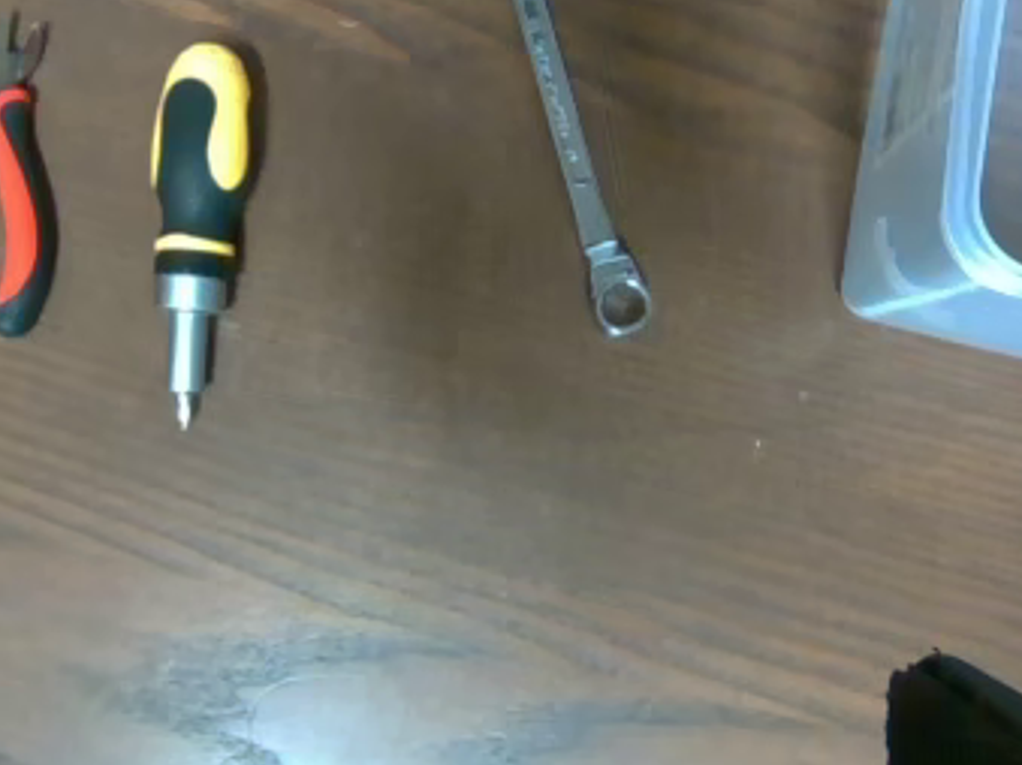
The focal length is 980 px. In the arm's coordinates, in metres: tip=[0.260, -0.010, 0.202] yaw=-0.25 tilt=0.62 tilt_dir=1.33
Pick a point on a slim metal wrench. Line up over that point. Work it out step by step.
Slim metal wrench: at (622, 296)
Where the gripper would land: (418, 578)
Offset right in the image ≈ 0.065 m
Offset up in the image ≈ 0.090 m
Image right, in the arm's axes = (cos(yaw), sin(yaw)) = (cos(-0.25), sin(-0.25)) = (0.969, -0.247)
Image up, in the arm's axes = (-sin(yaw), cos(yaw)) = (0.247, 0.969)
Move = offset right × image right + offset up × image up = 0.065 × (0.969, -0.247) + 0.090 × (0.247, 0.969) = (0.085, 0.071) m
Target = tip + move = (0.260, -0.010) + (0.085, 0.071) = (0.345, 0.061) m
Length of the move = √(0.085² + 0.071²) = 0.111 m
Lined up before the move (within 0.02 m)? 0.111 ≥ 0.02, so no
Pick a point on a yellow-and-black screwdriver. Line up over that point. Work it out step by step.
Yellow-and-black screwdriver: at (200, 164)
Where the gripper would land: (418, 578)
Offset right in the image ≈ -0.068 m
Offset up in the image ≈ 0.125 m
Image right, in the arm's axes = (cos(yaw), sin(yaw)) = (cos(-0.25), sin(-0.25)) = (0.969, -0.247)
Image up, in the arm's axes = (-sin(yaw), cos(yaw)) = (0.247, 0.969)
Move = offset right × image right + offset up × image up = -0.068 × (0.969, -0.247) + 0.125 × (0.247, 0.969) = (-0.035, 0.138) m
Target = tip + move = (0.260, -0.010) + (-0.035, 0.138) = (0.225, 0.128) m
Length of the move = √((-0.035)² + 0.138²) = 0.142 m
Lined up before the move (within 0.02 m)? 0.142 ≥ 0.02, so no
